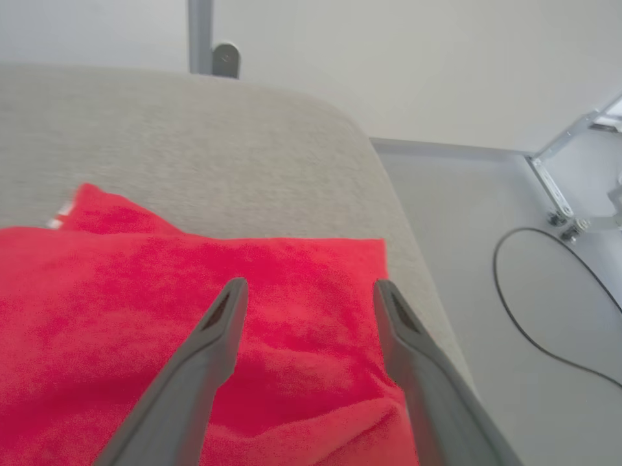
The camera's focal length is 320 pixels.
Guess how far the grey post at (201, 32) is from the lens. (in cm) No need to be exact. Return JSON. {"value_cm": 41}
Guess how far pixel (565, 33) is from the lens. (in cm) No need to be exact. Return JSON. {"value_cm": 56}
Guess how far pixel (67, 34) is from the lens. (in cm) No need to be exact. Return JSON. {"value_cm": 37}
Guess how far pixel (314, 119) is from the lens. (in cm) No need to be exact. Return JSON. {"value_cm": 32}
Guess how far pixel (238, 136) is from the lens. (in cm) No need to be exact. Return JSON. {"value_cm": 27}
